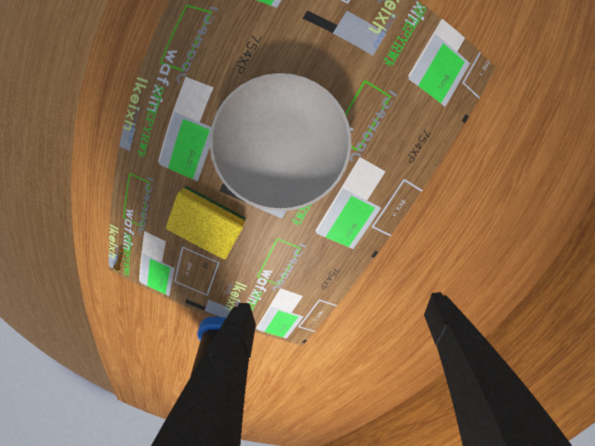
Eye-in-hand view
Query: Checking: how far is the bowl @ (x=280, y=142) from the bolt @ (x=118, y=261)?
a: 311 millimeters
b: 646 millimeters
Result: a
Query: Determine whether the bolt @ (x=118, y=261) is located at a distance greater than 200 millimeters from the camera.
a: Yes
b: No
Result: a
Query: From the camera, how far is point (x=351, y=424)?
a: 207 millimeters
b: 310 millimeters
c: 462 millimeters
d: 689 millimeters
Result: d
